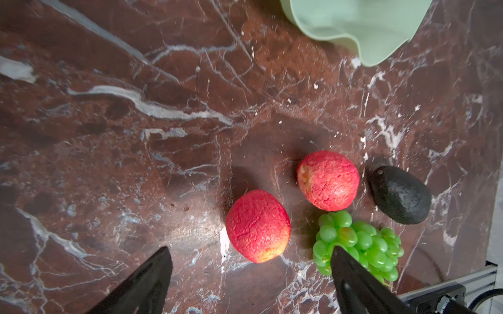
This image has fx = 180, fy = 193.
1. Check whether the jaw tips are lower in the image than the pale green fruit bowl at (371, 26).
Yes.
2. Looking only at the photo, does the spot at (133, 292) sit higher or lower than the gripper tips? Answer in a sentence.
The spot at (133, 292) is lower in the photo.
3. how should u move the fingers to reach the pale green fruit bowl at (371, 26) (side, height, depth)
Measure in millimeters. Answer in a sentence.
Your fingertips get to the pale green fruit bowl at (371, 26) if you move the hand 137 millimetres right, 120 millimetres up and 172 millimetres forward.
